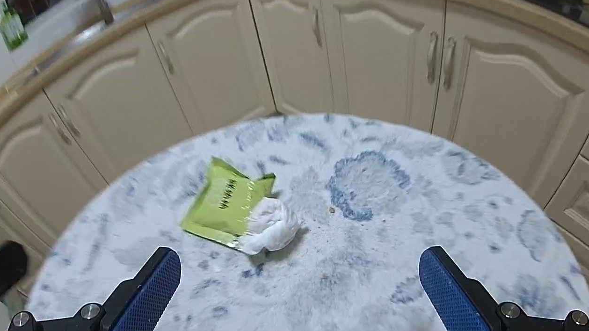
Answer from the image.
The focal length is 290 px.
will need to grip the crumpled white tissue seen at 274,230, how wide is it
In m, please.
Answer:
0.047 m
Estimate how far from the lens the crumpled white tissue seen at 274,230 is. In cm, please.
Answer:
21.1 cm
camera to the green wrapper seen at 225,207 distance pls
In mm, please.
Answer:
248 mm
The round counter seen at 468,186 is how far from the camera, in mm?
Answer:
237 mm
